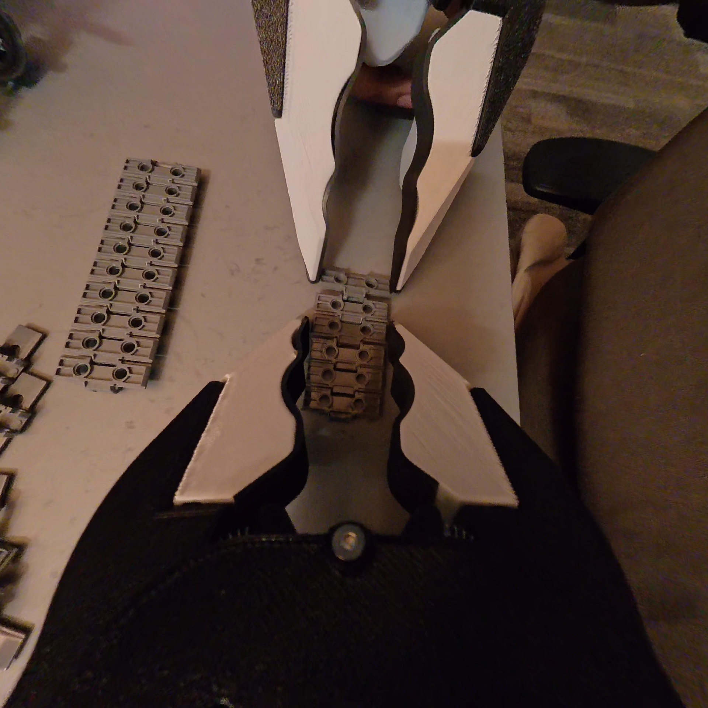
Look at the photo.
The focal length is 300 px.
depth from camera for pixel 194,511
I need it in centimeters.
Approximately 6.0 cm
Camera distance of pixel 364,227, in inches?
Approximately 6.8 in
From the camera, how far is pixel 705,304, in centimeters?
Approximately 12.5 cm
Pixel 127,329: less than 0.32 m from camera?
Yep
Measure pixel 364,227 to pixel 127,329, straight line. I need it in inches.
Approximately 5.1 in
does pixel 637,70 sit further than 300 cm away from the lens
Nope
